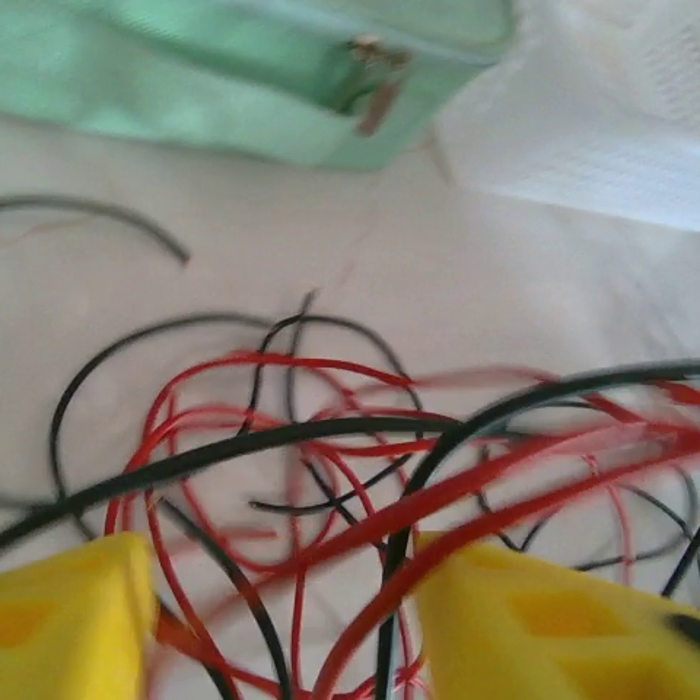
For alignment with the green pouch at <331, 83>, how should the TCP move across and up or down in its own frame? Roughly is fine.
right: 2 centimeters, up: 7 centimeters
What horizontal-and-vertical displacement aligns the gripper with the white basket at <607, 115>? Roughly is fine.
right: 14 centimeters, up: 6 centimeters
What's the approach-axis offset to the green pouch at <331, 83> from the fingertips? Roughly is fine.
approx. 18 centimeters
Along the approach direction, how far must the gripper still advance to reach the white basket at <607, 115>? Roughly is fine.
approx. 19 centimeters
